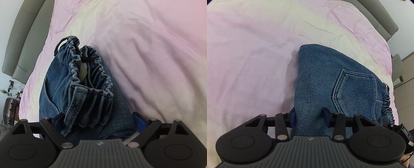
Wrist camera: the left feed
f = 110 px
In the depth comparison of the point at (41, 42) and the brown suitcase seen at (9, 110), the closer one is the point at (41, 42).
Seen from the camera, the pink sheet seen at (161, 53) lies at a depth of 0.12 m.
The point at (144, 100) and the brown suitcase seen at (9, 110) are 2.24 m apart.
The vector from the point at (41, 42) to the pink sheet seen at (161, 53) has a length of 1.06 m.
Seen from the camera, of the small plant seen at (4, 91) and the point at (144, 100) the further one is the small plant seen at (4, 91).
The camera sees the point at (42, 0) at a depth of 0.67 m.
From where the picture was taken, the point at (5, 72) is about 1.11 m away.
